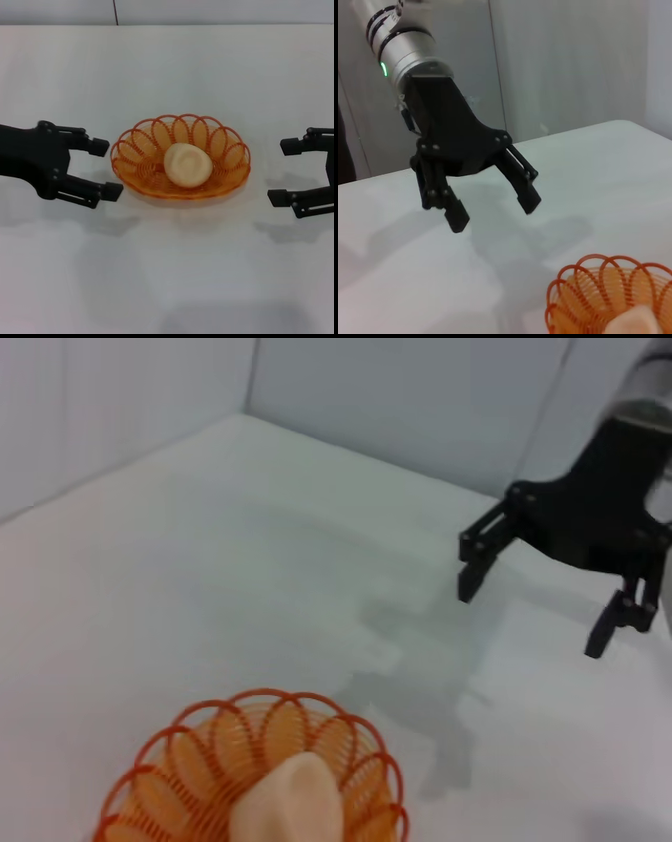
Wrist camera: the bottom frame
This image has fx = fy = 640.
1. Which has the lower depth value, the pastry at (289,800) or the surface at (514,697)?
the pastry at (289,800)
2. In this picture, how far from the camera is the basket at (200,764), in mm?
333 millimetres
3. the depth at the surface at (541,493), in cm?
37.6 centimetres
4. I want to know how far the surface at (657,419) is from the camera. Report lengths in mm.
337 millimetres
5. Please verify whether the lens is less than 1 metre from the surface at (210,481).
yep
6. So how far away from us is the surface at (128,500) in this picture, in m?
0.607 metres
